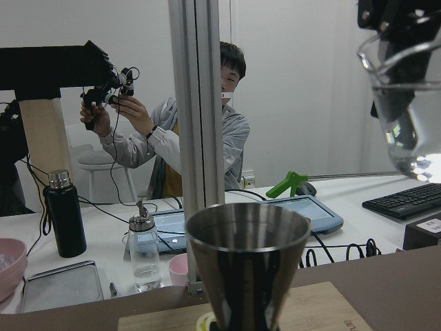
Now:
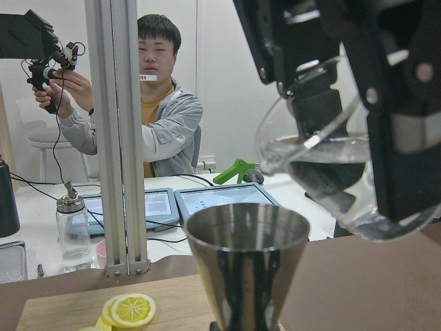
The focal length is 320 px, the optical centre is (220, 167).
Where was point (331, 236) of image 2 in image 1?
[401, 248]
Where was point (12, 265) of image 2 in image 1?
[88, 284]
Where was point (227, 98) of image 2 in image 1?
[264, 112]
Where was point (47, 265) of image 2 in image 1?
[118, 284]
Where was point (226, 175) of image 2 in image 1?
[279, 188]
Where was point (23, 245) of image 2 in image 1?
[94, 264]
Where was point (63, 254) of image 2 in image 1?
[134, 272]
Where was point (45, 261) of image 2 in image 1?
[116, 279]
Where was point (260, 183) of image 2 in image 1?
[314, 195]
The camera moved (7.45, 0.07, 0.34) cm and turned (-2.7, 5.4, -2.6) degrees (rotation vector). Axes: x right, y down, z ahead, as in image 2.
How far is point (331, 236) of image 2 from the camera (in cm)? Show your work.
Same point in image 1: (401, 248)
Lens distortion: small
Without the rotation = (401, 248) rotated by (2.7, -5.4, 2.6) degrees = (358, 236)
Disparity in x = 358 - 331 = 27 px
Pixels from centre = 358 - 220 = 138 px
Depth = (focal length * move right - pixels from centre * move ahead) / disparity = (320 * 7.45 - 138 * 0.34) / 27 = (2384 - 46.92) / 27 = 2337.08 / 27 = 86.6 cm
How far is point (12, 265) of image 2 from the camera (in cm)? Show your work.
Same point in image 1: (88, 284)
Lens distortion: small
Without the rotation = (88, 284) rotated by (2.7, -5.4, 2.6) degrees = (49, 265)
Disparity in x = 49 - 12 = 37 px
Pixels from centre = 49 - 220 = -171 px
Depth = (focal length * move right - pixels from centre * move ahead) / disparity = (320 * 7.45 - (-171) * 0.34) / 37 = (2384 - (-58.14)) / 37 = 2442.14 / 37 = 66.0 cm
